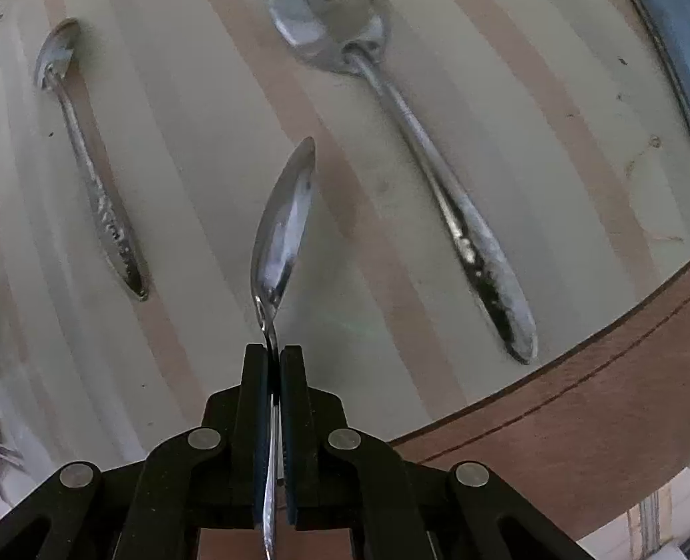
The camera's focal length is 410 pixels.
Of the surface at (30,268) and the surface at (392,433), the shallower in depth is the surface at (392,433).
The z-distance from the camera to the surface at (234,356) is 13.4 centimeters.
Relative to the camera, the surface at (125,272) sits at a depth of 13.9 centimeters.
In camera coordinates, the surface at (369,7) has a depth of 11.6 centimeters.
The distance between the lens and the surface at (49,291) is 14.9 centimeters.
